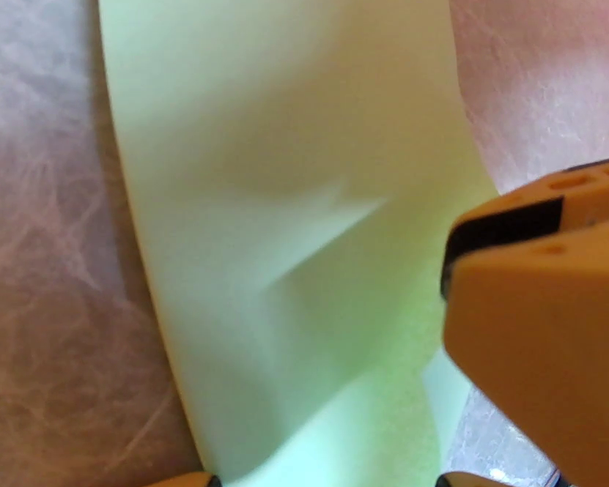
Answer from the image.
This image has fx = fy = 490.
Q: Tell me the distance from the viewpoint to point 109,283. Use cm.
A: About 7.6 cm
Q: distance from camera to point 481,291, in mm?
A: About 60 mm
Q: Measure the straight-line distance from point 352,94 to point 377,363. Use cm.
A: About 6.6 cm
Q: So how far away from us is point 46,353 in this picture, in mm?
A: About 70 mm
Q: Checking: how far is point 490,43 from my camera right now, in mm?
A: About 137 mm
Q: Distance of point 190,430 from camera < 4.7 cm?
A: No
